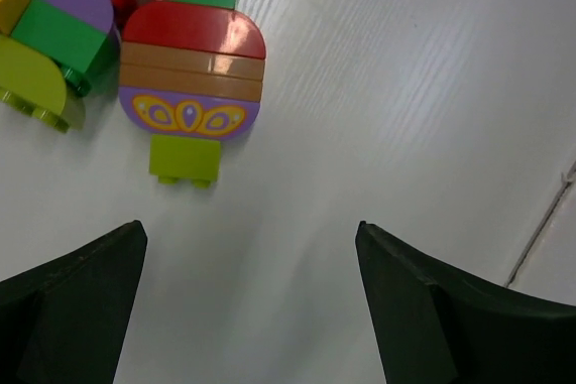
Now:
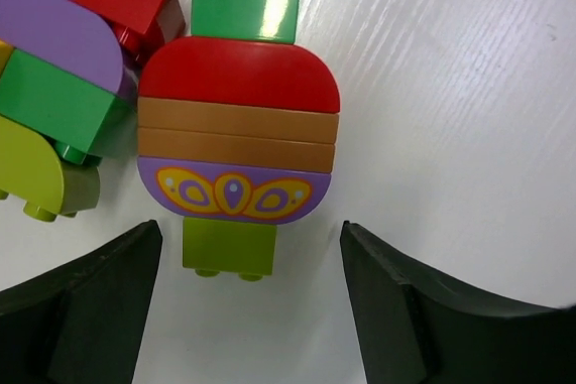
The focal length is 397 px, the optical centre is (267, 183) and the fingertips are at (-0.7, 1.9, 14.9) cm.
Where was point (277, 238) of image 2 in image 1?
[221, 152]
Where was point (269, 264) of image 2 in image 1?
[215, 171]
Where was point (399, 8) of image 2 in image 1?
out of view
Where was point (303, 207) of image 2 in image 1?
[239, 126]
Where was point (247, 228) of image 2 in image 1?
[199, 143]
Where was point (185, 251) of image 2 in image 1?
[151, 161]
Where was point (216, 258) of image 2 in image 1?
[175, 166]
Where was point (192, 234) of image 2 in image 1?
[157, 147]
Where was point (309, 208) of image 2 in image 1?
[244, 128]
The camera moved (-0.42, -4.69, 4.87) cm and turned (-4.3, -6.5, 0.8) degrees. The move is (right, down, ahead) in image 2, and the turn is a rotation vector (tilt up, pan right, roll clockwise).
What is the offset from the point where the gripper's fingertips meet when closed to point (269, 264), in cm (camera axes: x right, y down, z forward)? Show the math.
Match in image 1: (215, 171)
Lens distortion: small
Without the rotation = (215, 171) rotated by (4.3, 6.5, -0.8) degrees = (260, 142)
Disparity in y = 142 - 264 = -122 px
Pixels from centre = 142 - 183 = -41 px
Depth = (focal length · move down - pixels from centre · move ahead) / disparity = (397 · (-4.69) - (-41) · 4.87) / (-122) = (-1861.93 - (-199.67)) / (-122) = -1662.26 / (-122) = 13.6 cm
Right of the camera = (x - centre x) · depth / focal length = (269 - 267) · 13.6 / 397 = 0.1 cm
Down from the camera = (y - centre y) · depth / focal length = (264 - 183) · 13.6 / 397 = 2.8 cm
From the fingertips = (right, down, depth) - fingertips = (0.1, 2.8, 13.6) - (-0.7, 1.9, 14.9) = (0.8, 0.9, -1.3) cm
If I closed now, would that point be between the fingertips? yes
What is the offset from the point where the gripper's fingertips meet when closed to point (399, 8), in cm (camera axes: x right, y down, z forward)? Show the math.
Match in image 1: out of view, so can't triangulate
Estimated depth ≈ 14.1 cm
Right of the camera = (x - centre x) · depth / focal length = (399 - 267) · 14.1 / 397 = 4.7 cm
Down from the camera = (y - centre y) · depth / focal length = (8 - 183) · 14.1 / 397 = -6.2 cm
From the fingertips = (right, down, depth) - fingertips = (4.7, -6.2, 14.1) - (-0.7, 1.9, 14.9) = (5.4, -8.1, -0.8) cm
If I closed now, would that point be between the fingertips? no
